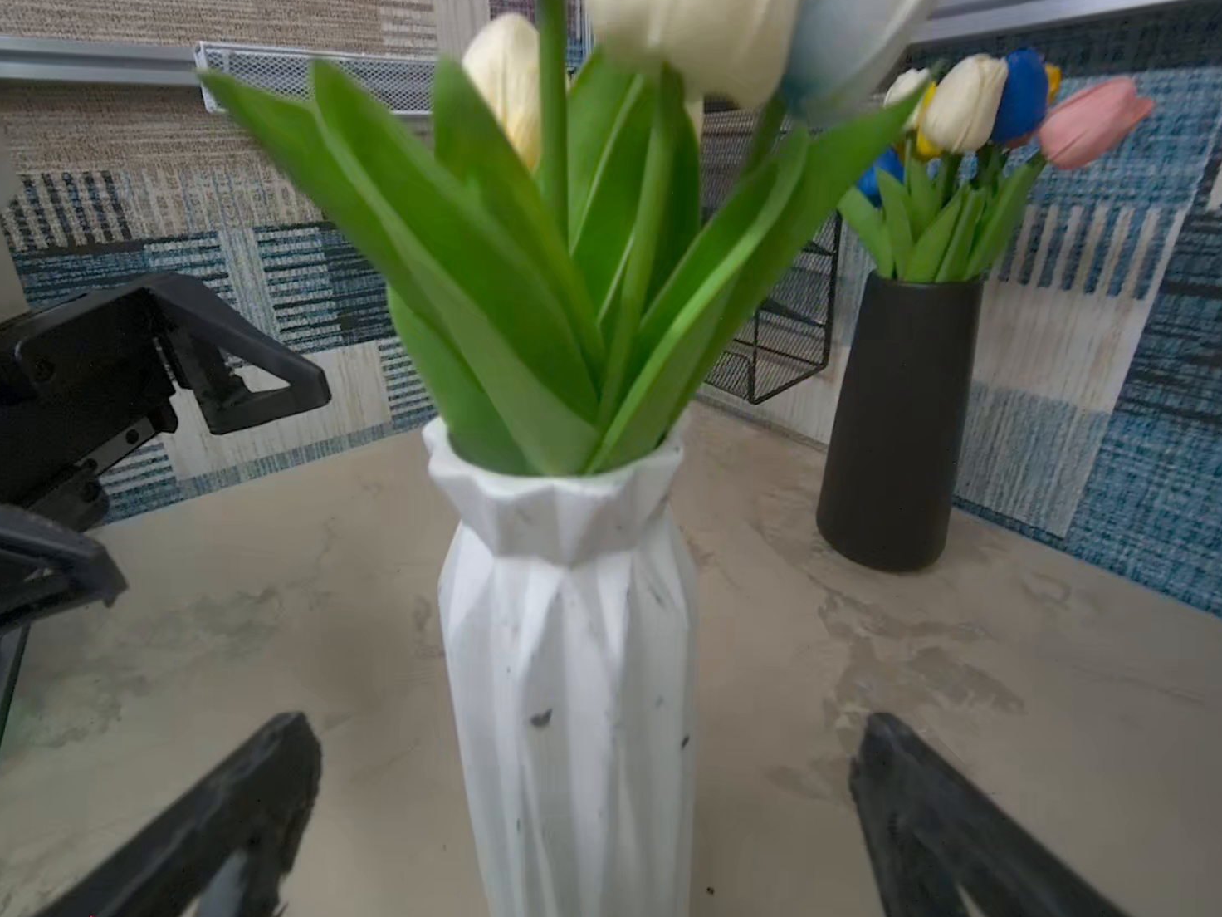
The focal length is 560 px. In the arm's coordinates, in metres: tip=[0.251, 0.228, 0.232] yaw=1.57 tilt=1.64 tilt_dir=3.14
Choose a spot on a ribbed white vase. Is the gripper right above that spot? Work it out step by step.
Ribbed white vase: at (569, 596)
Where the gripper would land: below the image
Gap right in the image: about -0.002 m
Gap up in the image: about 0.041 m
Image right, in the arm's axes = (cos(yaw), sin(yaw)) = (cos(1.57), sin(1.57)) = (0.001, 1.000)
Image up, in the arm's axes = (-sin(yaw), cos(yaw)) = (-1.000, 0.001)
Move = gap right * image right + gap up * image up = -0.002 * (0.001, 1.000) + 0.041 * (-1.000, 0.001) = (-0.041, -0.002) m
Target = tip + move = (0.251, 0.228) + (-0.041, -0.002) = (0.210, 0.226) m
Length of the move = sqrt((-0.041)^2 + (-0.002)^2) = 0.041 m
Lined up (within 0.02 m)? 0.041 >= 0.02, so no
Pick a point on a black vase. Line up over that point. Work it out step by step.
Black vase: at (884, 510)
Where the gripper would land: below the image
Gap right in the image: about 0.232 m
Gap up in the image: about 0.308 m
Image right, in the arm's axes = (cos(yaw), sin(yaw)) = (cos(1.57), sin(1.57)) = (0.001, 1.000)
Image up, in the arm's axes = (-sin(yaw), cos(yaw)) = (-1.000, 0.001)
Move = gap right * image right + gap up * image up = 0.232 * (0.001, 1.000) + 0.308 * (-1.000, 0.001) = (-0.308, 0.232) m
Target = tip + move = (0.251, 0.228) + (-0.308, 0.232) = (-0.057, 0.460) m
Length of the move = sqrt((-0.308)^2 + 0.232^2) = 0.386 m
Lined up to begin with (within 0.02 m)? 0.386 >= 0.02, so no
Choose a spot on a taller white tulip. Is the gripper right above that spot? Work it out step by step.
Taller white tulip: at (690, 5)
Where the gripper would land: below the image
Gap right in the image: about 0.019 m
Gap up in the image: about 0.024 m
Image right, in the arm's axes = (cos(yaw), sin(yaw)) = (cos(1.57), sin(1.57)) = (0.001, 1.000)
Image up, in the arm's axes = (-sin(yaw), cos(yaw)) = (-1.000, 0.001)
Move = gap right * image right + gap up * image up = 0.019 * (0.001, 1.000) + 0.024 * (-1.000, 0.001) = (-0.024, 0.019) m
Target = tip + move = (0.251, 0.228) + (-0.024, 0.019) = (0.227, 0.247) m
Length of the move = sqrt((-0.024)^2 + 0.019^2) = 0.031 m
Lined up (within 0.02 m)? 0.031 >= 0.02, so no
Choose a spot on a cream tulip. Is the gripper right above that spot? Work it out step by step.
Cream tulip: at (961, 112)
Where the gripper would land: below the image
Gap right in the image: about 0.213 m
Gap up in the image: about 0.275 m
Image right, in the arm's axes = (cos(yaw), sin(yaw)) = (cos(1.57), sin(1.57)) = (0.001, 1.000)
Image up, in the arm's axes = (-sin(yaw), cos(yaw)) = (-1.000, 0.001)
Move = gap right * image right + gap up * image up = 0.213 * (0.001, 1.000) + 0.275 * (-1.000, 0.001) = (-0.275, 0.213) m
Target = tip + move = (0.251, 0.228) + (-0.275, 0.213) = (-0.024, 0.441) m
Length of the move = sqrt((-0.275)^2 + 0.213^2) = 0.348 m
Lined up (within 0.02 m)? 0.348 >= 0.02, so no
